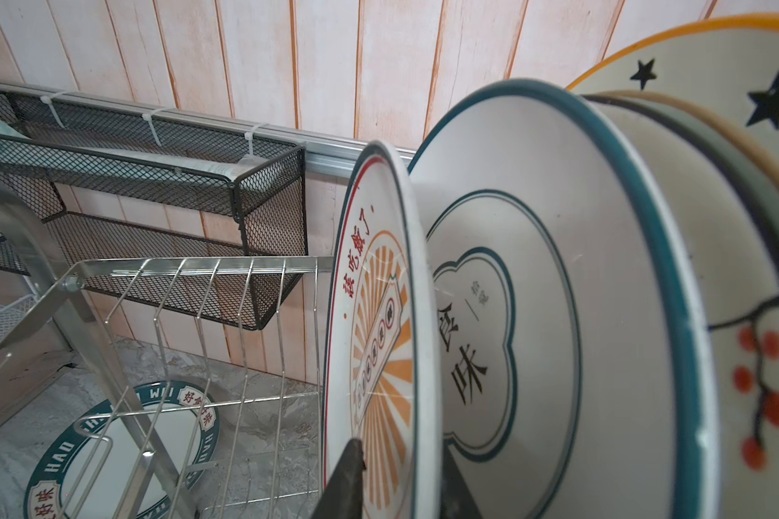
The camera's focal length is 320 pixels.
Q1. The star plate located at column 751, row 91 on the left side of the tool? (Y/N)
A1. N

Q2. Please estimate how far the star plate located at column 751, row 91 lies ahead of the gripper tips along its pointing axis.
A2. 4.9 cm

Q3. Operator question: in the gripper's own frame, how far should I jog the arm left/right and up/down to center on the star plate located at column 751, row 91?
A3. 10.8 cm to the right and 9.1 cm up

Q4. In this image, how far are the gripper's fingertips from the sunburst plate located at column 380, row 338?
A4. 4.8 cm

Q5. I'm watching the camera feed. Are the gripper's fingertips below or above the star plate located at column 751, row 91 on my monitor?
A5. below

